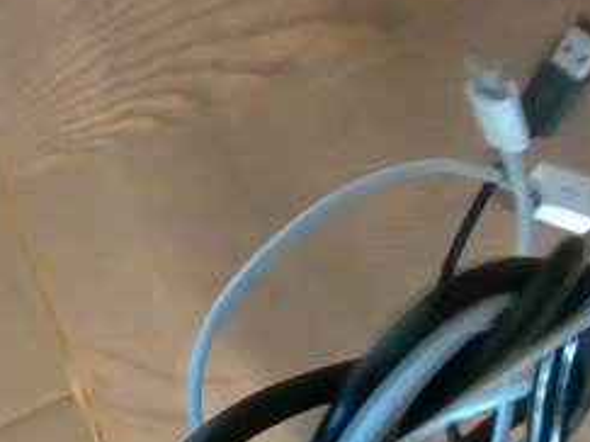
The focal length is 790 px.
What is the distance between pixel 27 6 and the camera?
0.615 metres

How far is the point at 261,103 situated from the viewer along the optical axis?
15.62 inches

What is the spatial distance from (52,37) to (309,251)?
0.306m

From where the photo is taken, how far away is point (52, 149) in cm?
68.9

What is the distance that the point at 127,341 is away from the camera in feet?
2.319

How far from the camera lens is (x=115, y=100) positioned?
1.781ft

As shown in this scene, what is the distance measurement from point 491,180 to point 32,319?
28.34 inches

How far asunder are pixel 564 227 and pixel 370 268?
131 mm

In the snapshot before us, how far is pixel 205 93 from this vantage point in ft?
1.438

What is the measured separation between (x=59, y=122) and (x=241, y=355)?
26.2 centimetres

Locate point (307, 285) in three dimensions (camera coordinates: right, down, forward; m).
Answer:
(0.006, 0.035, 0.421)

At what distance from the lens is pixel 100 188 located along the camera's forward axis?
2.054ft

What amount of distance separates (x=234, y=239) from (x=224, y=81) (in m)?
0.098

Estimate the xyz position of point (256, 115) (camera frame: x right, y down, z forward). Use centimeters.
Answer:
(-2.0, -5.3, 40.4)

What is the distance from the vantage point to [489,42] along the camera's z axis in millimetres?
270

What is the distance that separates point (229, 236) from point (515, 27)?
252 mm

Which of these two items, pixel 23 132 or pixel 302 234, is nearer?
pixel 302 234

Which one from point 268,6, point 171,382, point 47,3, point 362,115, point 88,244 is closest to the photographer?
point 362,115

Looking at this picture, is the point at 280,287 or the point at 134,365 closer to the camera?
the point at 280,287

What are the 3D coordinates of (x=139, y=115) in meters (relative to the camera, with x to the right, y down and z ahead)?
(-0.101, -0.068, 0.518)

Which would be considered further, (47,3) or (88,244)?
(88,244)

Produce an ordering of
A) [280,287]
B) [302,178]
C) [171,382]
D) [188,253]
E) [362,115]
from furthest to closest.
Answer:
[171,382], [188,253], [280,287], [302,178], [362,115]

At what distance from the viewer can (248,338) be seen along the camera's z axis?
0.501m
